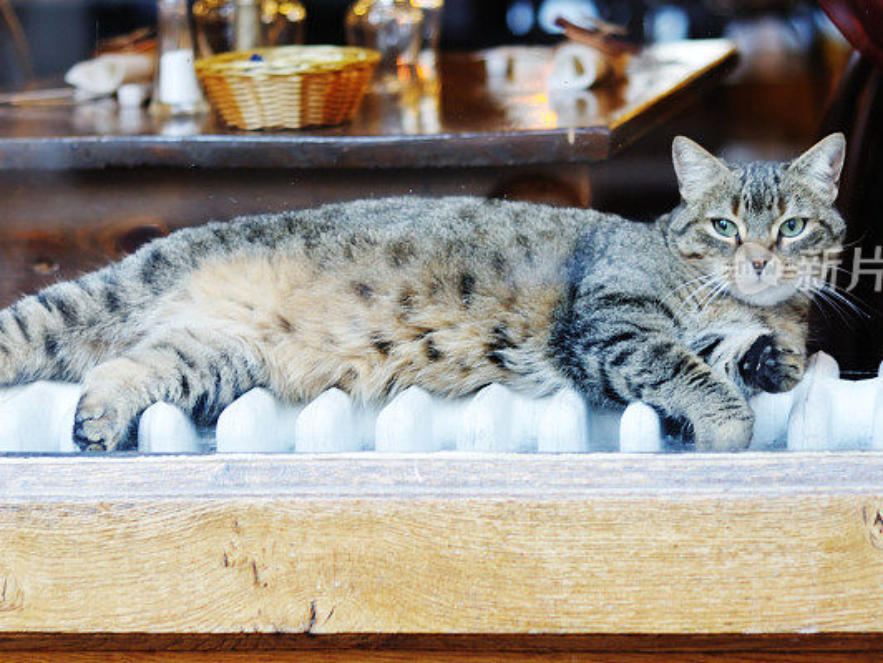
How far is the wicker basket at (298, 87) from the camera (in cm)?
249.5
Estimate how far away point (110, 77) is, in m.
2.60
